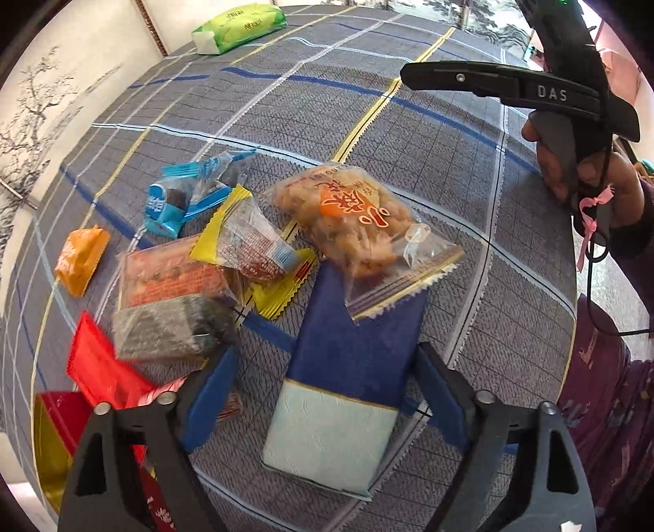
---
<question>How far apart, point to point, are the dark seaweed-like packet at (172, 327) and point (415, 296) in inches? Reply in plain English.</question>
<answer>Somewhere around 3.9 inches.</answer>
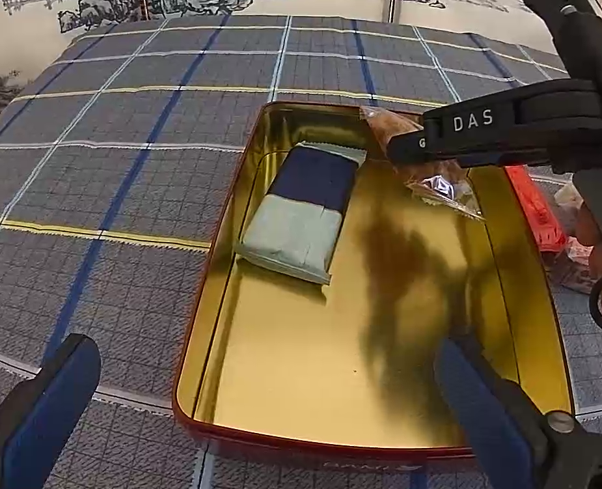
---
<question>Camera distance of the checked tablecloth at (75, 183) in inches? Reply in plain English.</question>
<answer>Close to 11.6 inches.</answer>
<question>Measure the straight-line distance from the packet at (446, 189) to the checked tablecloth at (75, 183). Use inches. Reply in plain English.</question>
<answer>Straight line: 11.1 inches.</answer>
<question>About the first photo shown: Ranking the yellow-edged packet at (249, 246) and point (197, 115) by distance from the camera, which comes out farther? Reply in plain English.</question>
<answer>Point (197, 115) lies farther out.</answer>
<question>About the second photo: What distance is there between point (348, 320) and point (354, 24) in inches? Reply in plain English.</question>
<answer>Looks like 20.6 inches.</answer>
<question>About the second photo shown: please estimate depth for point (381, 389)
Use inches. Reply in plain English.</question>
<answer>Approximately 7.9 inches.</answer>
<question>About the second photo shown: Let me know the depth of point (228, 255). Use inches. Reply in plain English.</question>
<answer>It's about 9.0 inches away.</answer>
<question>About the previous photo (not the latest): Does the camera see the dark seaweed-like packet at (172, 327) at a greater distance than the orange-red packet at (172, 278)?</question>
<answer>no</answer>
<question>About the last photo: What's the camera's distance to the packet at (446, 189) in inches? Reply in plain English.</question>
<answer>About 8.2 inches.</answer>
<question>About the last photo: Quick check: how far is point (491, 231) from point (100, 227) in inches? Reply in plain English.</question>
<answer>Roughly 11.0 inches.</answer>
